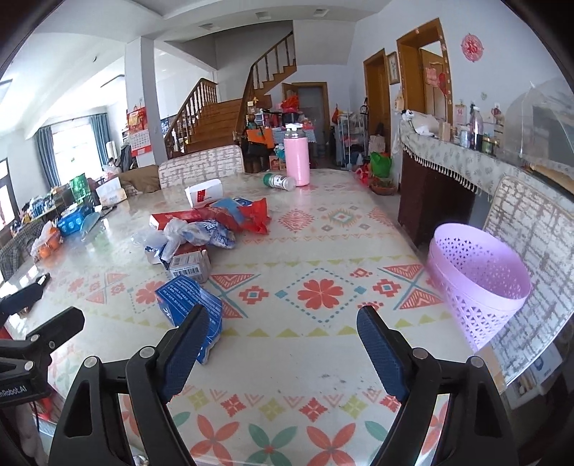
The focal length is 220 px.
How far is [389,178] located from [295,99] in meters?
1.82

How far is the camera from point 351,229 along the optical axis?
1.254 feet

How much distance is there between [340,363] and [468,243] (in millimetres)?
369

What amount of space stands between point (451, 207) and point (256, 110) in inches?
111.08

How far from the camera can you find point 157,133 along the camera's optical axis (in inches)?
96.45

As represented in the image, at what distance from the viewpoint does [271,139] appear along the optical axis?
2763mm

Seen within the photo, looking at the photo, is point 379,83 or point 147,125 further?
point 379,83

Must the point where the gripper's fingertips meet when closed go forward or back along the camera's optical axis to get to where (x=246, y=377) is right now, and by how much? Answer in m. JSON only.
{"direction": "forward", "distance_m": 0.045}

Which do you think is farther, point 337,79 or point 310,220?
point 337,79

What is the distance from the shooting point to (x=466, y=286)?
202mm

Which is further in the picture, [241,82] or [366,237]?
[241,82]

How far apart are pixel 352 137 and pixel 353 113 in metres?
0.50

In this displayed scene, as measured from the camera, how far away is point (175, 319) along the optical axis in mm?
210

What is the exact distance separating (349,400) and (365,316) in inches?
4.19

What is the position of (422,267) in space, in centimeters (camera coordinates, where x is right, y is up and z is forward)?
(20.4, -2.9, 27.4)

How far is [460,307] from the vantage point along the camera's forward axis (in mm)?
214

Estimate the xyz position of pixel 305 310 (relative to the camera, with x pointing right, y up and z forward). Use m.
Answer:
(0.025, -0.072, 0.239)

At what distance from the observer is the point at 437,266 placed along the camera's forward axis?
0.838 feet

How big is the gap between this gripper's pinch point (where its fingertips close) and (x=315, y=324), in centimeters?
10.7

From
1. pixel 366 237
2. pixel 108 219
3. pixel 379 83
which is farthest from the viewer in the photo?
pixel 379 83

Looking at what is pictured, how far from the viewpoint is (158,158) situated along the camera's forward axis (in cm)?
257.1

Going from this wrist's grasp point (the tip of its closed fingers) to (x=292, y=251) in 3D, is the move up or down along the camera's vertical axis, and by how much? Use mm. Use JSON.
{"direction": "up", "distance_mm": 29}

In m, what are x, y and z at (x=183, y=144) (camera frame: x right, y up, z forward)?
(-1.875, 1.950, 3.545)

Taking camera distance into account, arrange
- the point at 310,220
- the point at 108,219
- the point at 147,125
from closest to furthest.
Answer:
the point at 310,220 < the point at 108,219 < the point at 147,125

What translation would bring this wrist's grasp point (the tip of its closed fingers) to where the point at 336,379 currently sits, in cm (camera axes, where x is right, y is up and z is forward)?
(4.6, -7.9, 3.5)

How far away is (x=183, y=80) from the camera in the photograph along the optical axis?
3736 millimetres

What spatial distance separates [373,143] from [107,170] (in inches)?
172.93
